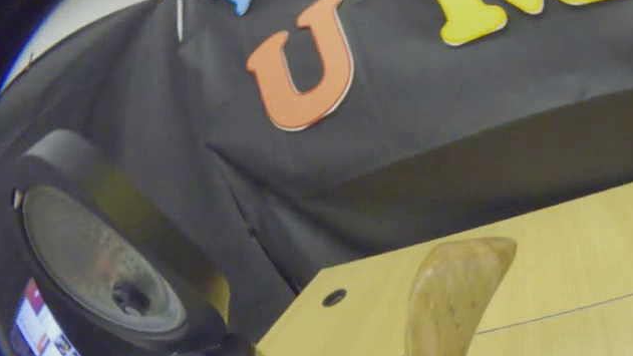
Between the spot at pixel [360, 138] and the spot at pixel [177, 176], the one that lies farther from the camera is the spot at pixel [177, 176].
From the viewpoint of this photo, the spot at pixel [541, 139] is 45cm away.
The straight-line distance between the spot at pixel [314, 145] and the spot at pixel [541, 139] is 47cm.
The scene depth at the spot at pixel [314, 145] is 75cm.
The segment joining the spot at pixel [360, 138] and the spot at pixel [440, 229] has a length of 27cm.
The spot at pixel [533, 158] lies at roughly 47cm from the camera.
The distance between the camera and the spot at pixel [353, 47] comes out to 62cm.
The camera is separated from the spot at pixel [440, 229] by 64cm.
